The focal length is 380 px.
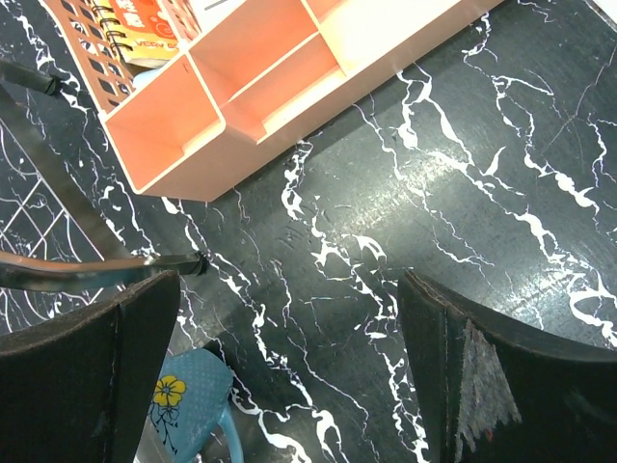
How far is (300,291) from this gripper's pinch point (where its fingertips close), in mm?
170

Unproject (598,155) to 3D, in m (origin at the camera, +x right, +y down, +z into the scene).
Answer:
(0.192, -0.053, 0.249)

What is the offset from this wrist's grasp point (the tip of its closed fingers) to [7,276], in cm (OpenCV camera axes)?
(-15.3, 0.5, 5.1)

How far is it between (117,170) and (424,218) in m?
0.301

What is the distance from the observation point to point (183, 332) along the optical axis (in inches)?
13.96

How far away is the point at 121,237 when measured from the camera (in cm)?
37.8

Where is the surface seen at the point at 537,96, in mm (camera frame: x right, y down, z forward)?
(158, -96, 260)

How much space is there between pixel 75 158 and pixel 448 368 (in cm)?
42.8

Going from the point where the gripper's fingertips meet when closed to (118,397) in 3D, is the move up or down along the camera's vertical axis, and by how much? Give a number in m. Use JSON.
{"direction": "down", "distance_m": 0.026}

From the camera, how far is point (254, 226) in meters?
0.330

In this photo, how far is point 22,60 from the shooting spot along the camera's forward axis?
42.2 centimetres

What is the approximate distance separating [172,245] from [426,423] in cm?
29.7

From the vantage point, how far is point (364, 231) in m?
0.300

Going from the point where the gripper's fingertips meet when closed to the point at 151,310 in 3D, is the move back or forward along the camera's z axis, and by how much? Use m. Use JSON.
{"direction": "back", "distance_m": 0.029}

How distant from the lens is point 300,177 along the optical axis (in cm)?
31.6

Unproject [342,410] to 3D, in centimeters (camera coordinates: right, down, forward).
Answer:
(2.7, 14.2, 30.6)

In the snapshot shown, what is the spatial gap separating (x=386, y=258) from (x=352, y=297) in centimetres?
4.2

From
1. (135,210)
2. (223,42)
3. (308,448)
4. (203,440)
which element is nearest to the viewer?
(223,42)

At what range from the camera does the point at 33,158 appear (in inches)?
16.45

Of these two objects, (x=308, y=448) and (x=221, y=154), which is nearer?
(x=221, y=154)

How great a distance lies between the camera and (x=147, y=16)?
30.5cm

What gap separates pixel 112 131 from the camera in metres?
0.271

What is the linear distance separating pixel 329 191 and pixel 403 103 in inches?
3.46

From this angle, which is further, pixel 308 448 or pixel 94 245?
pixel 94 245

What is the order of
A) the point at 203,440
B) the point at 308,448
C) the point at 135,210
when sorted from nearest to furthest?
the point at 203,440 < the point at 308,448 < the point at 135,210

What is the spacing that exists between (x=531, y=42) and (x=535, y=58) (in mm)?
11

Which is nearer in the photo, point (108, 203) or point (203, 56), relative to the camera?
point (203, 56)
